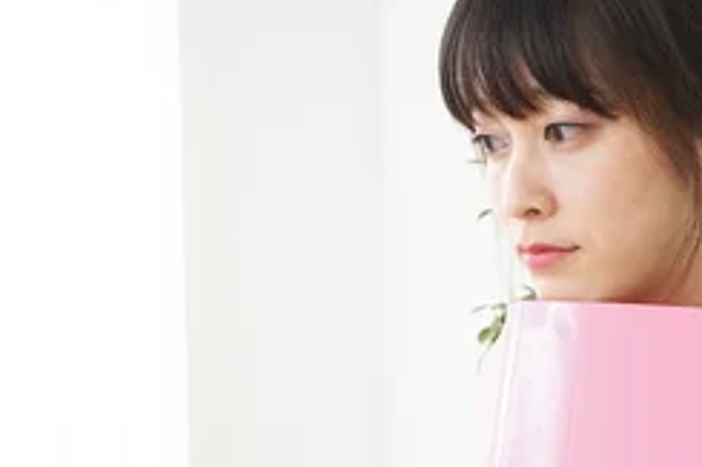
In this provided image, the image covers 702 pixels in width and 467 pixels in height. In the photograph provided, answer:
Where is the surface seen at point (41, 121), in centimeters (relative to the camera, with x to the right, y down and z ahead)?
(-56, -20, 287)

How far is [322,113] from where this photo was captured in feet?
11.2

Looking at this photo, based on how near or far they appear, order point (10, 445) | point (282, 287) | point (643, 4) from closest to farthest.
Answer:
point (643, 4) < point (10, 445) < point (282, 287)

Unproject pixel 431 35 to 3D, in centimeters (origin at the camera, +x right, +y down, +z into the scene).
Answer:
(17, -42, 340)

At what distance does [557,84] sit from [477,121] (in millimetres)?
79

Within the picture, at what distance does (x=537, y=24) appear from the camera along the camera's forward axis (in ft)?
3.10

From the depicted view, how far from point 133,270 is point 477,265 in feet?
2.34

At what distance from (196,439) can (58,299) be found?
0.48 meters

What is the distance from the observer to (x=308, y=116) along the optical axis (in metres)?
3.38

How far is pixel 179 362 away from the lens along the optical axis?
304 centimetres

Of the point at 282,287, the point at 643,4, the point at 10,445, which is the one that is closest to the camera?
the point at 643,4

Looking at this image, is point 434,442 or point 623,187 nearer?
point 623,187

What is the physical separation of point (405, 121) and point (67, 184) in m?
0.86

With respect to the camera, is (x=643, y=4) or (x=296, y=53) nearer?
(x=643, y=4)

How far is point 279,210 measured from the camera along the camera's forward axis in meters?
3.32

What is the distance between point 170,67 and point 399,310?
30.7 inches

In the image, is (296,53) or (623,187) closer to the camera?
(623,187)

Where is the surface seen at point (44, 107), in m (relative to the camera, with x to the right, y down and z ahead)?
(-0.56, -0.23, 2.87)

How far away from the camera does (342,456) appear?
342 cm

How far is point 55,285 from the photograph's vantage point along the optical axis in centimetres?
287

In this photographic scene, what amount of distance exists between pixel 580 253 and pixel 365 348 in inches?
98.9

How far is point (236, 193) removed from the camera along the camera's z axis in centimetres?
326

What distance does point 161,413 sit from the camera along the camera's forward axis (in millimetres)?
3006
